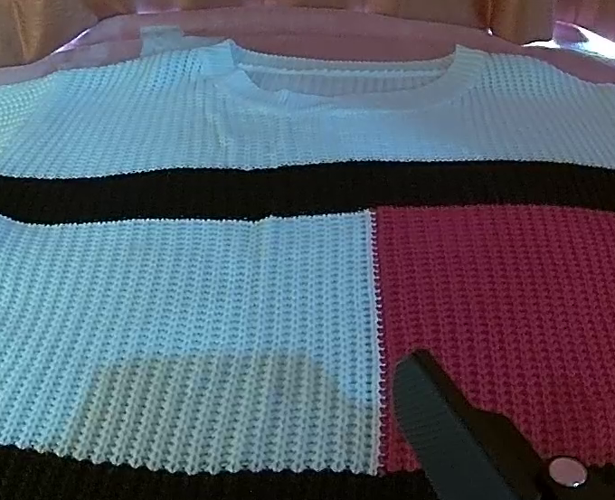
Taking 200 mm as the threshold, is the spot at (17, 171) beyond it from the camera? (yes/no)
yes
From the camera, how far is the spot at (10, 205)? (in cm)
Estimated at 30.5 cm.
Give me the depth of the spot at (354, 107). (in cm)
About 40.2 cm from the camera.
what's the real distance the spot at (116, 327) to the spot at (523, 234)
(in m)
My estimate is 0.231 m.
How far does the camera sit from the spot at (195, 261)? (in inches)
Approximately 11.2 in.
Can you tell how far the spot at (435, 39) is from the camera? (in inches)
19.5 in or so.
